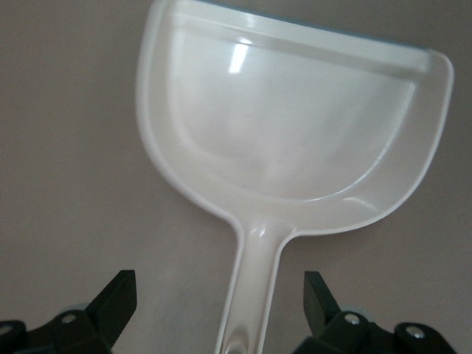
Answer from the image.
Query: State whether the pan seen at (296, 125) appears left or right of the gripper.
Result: Right
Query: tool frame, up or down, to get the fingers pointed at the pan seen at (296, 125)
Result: Up
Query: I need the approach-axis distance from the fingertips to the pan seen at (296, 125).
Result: Roughly 9.1 cm
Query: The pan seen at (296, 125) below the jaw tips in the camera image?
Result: No
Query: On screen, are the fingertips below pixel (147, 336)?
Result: No
